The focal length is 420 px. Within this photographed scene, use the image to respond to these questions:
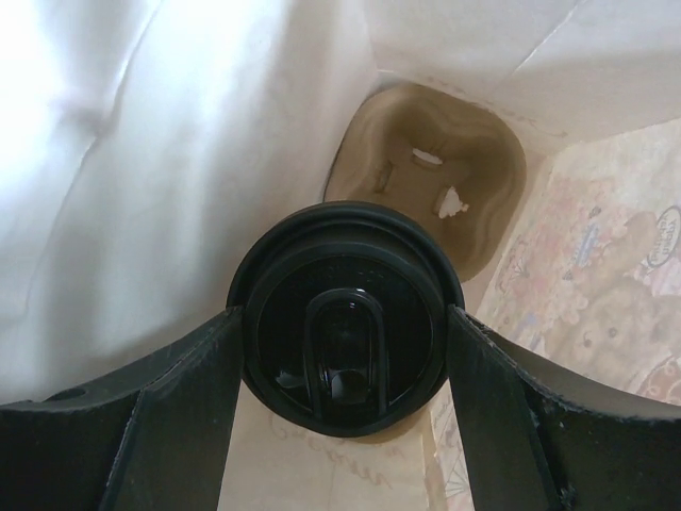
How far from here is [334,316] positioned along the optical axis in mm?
140

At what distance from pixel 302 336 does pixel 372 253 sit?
38mm

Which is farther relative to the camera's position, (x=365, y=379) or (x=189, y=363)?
(x=365, y=379)

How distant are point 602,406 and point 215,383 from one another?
3.41 inches

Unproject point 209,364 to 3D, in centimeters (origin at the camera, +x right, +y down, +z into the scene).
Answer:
(-3.5, 2.5, 10.3)

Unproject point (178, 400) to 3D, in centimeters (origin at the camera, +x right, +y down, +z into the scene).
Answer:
(-3.5, 2.8, 8.5)

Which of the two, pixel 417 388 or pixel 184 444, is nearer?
pixel 184 444

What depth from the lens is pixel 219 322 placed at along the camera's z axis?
0.123 meters

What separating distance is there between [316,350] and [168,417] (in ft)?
0.218

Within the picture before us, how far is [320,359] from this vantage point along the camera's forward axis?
0.473 ft

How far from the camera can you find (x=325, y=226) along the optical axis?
0.463ft

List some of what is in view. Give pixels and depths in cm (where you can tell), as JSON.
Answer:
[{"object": "takeout coffee", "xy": [343, 314], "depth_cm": 14.0}, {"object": "brown cup carrier", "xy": [426, 170]}]

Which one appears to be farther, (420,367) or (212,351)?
(420,367)

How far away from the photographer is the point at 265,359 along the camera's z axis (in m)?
0.146

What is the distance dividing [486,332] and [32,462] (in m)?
0.099

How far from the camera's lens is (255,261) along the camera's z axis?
143 millimetres

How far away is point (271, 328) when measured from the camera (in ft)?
0.467

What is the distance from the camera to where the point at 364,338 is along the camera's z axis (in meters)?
0.143
